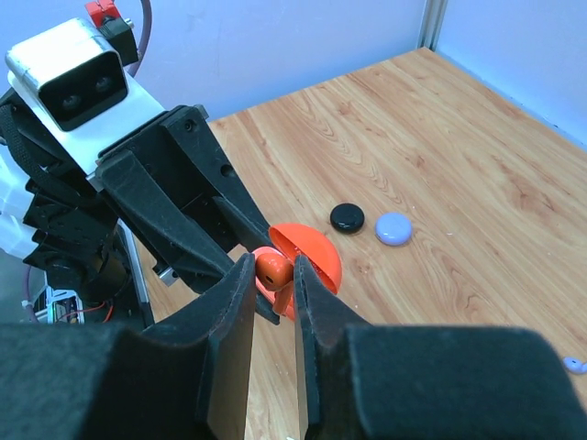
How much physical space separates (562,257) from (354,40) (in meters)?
0.558

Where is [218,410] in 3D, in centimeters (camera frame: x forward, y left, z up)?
(6.7, 1.4, -3.6)

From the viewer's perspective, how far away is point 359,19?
2.361 ft

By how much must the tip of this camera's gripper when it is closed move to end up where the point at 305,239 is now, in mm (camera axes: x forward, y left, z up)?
(25, -14, 9)

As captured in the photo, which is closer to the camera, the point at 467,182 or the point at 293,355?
the point at 293,355

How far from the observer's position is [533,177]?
55.1 centimetres

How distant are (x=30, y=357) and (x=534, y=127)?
29.89 inches

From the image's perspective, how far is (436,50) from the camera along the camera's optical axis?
823 millimetres

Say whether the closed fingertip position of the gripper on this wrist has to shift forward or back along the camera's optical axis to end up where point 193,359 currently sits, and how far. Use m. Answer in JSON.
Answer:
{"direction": "back", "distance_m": 0.102}

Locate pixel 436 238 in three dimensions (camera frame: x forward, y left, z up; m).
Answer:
(0.498, -0.203, -0.029)

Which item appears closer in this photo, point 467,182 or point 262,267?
point 262,267

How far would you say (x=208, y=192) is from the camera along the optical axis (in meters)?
0.221

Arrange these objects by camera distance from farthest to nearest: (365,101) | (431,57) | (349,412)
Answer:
1. (431,57)
2. (365,101)
3. (349,412)

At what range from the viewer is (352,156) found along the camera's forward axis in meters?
0.609

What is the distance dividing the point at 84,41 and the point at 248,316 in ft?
0.494

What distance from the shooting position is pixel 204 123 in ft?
0.672

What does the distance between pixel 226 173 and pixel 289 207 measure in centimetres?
34.1

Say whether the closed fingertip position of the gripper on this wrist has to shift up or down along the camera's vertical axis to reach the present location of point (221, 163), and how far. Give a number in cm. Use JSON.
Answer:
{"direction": "up", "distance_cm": 5.1}

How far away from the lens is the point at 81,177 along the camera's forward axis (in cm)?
28.3

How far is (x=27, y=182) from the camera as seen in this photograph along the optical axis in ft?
0.916

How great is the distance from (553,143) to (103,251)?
27.51 inches

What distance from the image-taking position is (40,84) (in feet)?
0.499

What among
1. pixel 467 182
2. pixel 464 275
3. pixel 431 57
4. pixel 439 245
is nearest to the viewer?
pixel 464 275

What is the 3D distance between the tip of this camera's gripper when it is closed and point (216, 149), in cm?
9.1

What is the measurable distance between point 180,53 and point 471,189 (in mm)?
531

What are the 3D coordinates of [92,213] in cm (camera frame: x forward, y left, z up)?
(30.1, 16.9, 0.4)

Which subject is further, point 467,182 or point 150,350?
point 467,182
